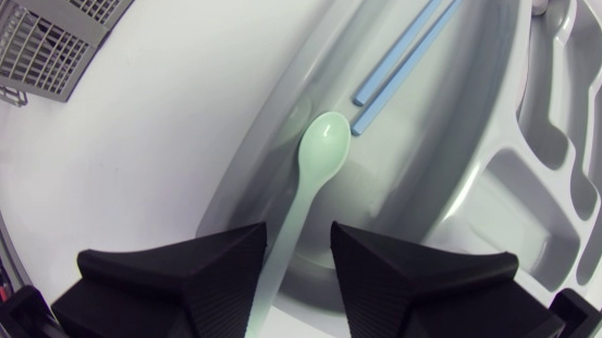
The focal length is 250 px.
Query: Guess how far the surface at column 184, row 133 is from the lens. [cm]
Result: roughly 13.8 centimetres
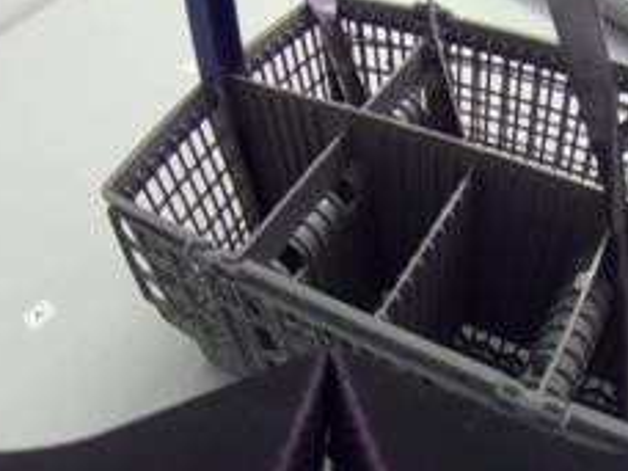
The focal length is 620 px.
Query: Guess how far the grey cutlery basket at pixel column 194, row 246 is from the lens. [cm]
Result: roughly 19.0 centimetres
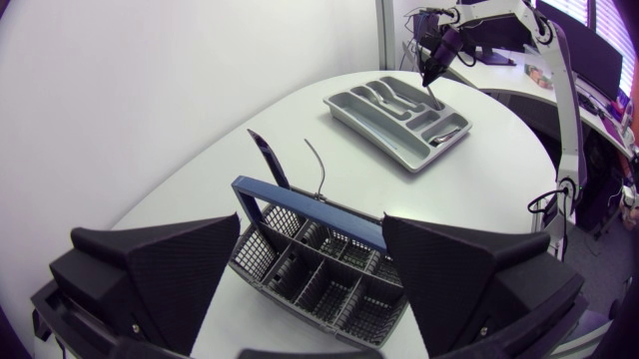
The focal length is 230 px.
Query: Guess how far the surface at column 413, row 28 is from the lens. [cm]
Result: roughly 116.6 centimetres
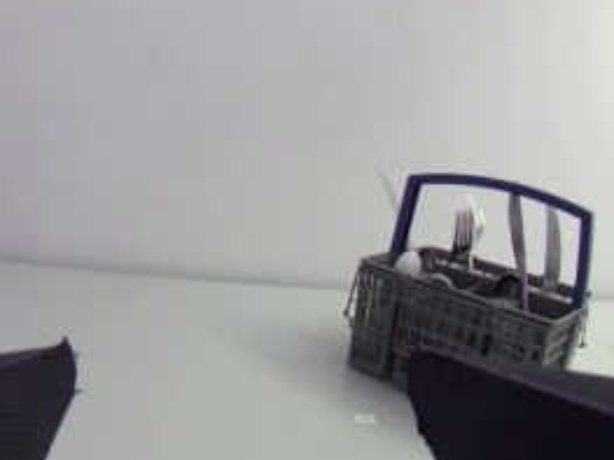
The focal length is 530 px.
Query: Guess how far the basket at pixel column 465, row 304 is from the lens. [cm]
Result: roughly 46.0 centimetres
